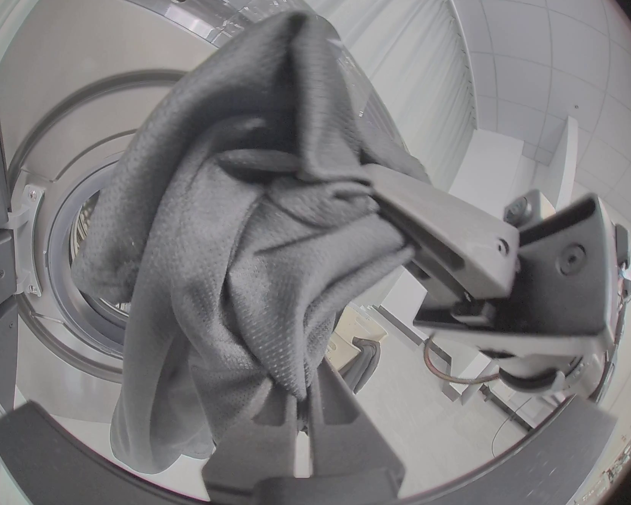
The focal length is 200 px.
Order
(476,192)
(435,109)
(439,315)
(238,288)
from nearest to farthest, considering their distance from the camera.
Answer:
(238,288) → (439,315) → (435,109) → (476,192)

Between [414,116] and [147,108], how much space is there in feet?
4.938

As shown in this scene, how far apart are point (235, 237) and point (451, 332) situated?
10.8 cm

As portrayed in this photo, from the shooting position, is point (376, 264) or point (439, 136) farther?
point (439, 136)

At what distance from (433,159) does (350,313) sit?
1536 mm

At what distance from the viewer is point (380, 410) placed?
833mm

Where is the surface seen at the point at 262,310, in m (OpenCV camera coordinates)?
(-0.015, 0.017, 0.056)

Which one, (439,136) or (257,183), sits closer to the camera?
(257,183)

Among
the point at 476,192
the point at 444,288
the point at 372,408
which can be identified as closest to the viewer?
the point at 444,288

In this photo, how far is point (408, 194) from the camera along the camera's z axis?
65 millimetres

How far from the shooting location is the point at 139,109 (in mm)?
106

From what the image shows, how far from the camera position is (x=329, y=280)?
0.062m

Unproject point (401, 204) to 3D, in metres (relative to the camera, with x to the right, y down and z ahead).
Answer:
(0.030, -0.016, 0.065)

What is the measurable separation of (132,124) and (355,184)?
20.0cm

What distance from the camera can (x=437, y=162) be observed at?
1602 mm

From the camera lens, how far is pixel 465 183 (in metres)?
2.030

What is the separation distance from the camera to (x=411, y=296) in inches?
86.51

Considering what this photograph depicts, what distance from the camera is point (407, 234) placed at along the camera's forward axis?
0.231 ft

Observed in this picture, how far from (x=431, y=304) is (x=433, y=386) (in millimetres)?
1922

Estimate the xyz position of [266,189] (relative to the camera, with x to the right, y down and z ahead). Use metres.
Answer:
(-0.015, -0.020, 0.059)

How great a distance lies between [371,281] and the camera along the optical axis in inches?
2.67

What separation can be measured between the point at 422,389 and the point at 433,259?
1736 millimetres

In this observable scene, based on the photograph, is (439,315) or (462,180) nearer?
(439,315)
